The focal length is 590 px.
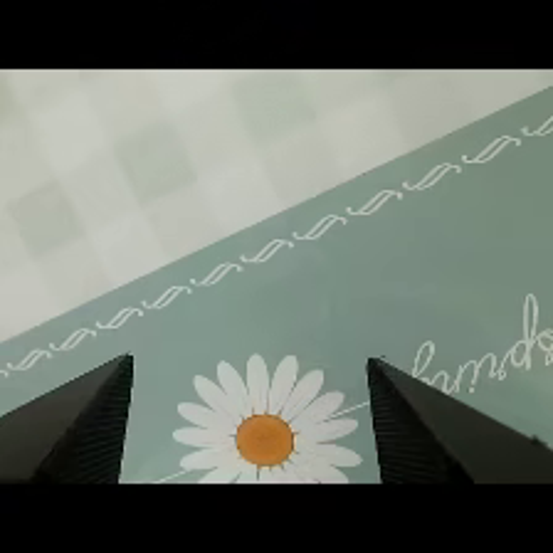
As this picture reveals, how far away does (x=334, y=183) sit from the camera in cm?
33.7

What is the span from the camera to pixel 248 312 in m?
0.358

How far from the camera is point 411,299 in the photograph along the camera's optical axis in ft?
1.142

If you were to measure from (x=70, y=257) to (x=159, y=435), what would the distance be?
126 millimetres

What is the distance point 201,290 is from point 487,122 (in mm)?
187

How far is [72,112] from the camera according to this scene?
0.342 metres

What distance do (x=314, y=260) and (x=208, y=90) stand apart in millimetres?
114

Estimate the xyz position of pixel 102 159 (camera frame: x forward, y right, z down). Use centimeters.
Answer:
(34.6, -9.0, -7.4)

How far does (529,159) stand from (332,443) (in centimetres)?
20.2

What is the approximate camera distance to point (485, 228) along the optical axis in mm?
335

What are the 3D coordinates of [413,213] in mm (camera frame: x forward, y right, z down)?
(337, 88, -41)

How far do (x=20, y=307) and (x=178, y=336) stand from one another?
10.1 centimetres

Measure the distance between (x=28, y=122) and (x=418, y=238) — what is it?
9.28 inches

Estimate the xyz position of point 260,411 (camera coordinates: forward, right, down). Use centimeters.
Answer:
(37.1, 0.2, 7.8)

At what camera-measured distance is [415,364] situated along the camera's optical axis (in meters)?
0.357

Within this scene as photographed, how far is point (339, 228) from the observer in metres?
0.342

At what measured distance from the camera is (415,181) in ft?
1.092

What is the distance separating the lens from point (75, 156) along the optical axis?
347mm
